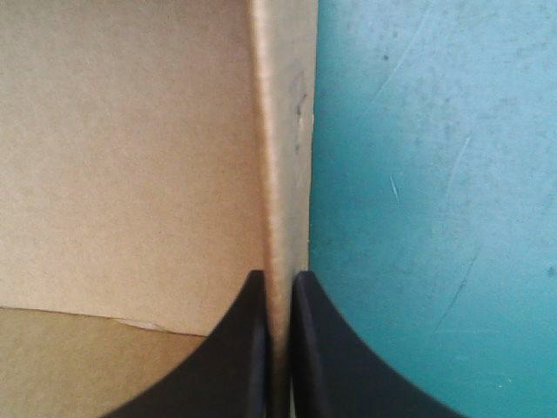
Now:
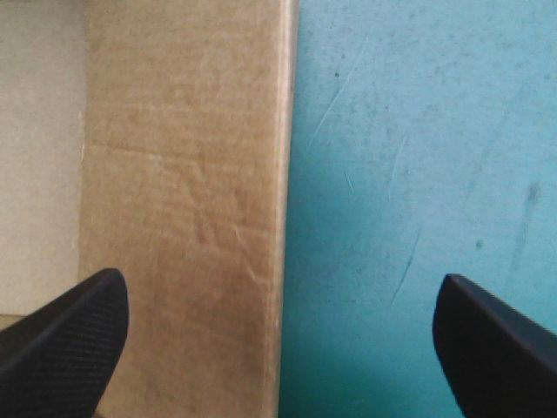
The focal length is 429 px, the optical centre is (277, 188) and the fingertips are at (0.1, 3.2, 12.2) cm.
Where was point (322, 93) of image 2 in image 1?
[366, 81]
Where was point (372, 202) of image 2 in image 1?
[422, 214]
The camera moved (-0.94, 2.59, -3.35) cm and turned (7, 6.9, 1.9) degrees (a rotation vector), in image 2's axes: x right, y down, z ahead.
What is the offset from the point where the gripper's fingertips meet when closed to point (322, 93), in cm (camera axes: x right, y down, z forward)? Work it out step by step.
In image 1: (366, 81)
Lens distortion: small
Corrected for the turn = (366, 81) rotated by (-7, -6.9, -1.9) degrees = (309, 135)
Disparity in y = 135 - 93 = 42 px
Pixels from centre = 135 - 188 = -53 px
Depth = (focal length * move down - pixels from centre * move ahead) / disparity = (429 * 2.59 - (-53) * (-3.35)) / 42 = (1111.11 - 177.55) / 42 = 933.56 / 42 = 22.2 cm
Right of the camera = (x - centre x) * depth / focal length = (322 - 277) * 22.2 / 429 = 2.3 cm
Down from the camera = (y - centre y) * depth / focal length = (93 - 188) * 22.2 / 429 = -4.9 cm
From the fingertips = (right, down, depth) - fingertips = (2.3, -4.9, 22.2) - (0.1, 3.2, 12.2) = (2.2, -8.1, 10.0) cm
Between the fingers? no
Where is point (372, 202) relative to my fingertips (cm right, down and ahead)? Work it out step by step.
In image 1: (422, 214)
Lens distortion: small
Corrected for the turn = (422, 214) rotated by (-7, -6.9, -1.9) degrees = (370, 262)
Disparity in y = 262 - 202 = 60 px
Pixels from centre = 262 - 188 = 74 px
Depth = (focal length * move down - pixels from centre * move ahead) / disparity = (429 * 2.59 - 74 * (-3.35)) / 60 = (1111.11 - (-247.9)) / 60 = 1359.01 / 60 = 22.7 cm
Right of the camera = (x - centre x) * depth / focal length = (372 - 277) * 22.7 / 429 = 5.0 cm
Down from the camera = (y - centre y) * depth / focal length = (202 - 188) * 22.7 / 429 = 0.7 cm
From the fingertips = (right, down, depth) - fingertips = (5.0, 0.7, 22.7) - (0.1, 3.2, 12.2) = (4.9, -2.5, 10.5) cm
Between the fingers? no
